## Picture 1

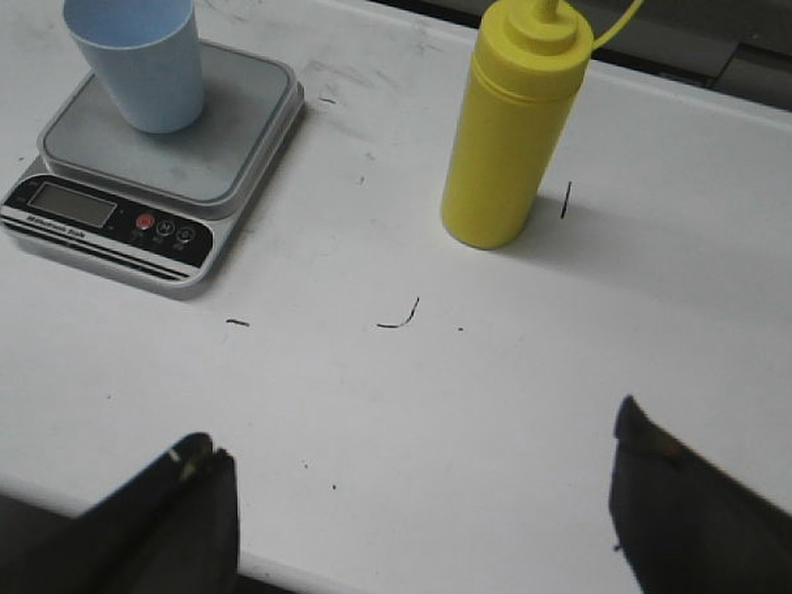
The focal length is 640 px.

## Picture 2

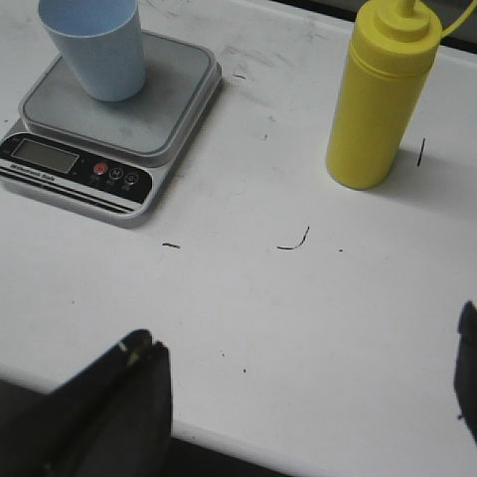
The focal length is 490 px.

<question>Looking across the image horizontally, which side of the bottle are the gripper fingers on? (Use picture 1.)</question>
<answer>Left.</answer>
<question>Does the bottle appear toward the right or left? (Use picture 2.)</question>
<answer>Right.</answer>
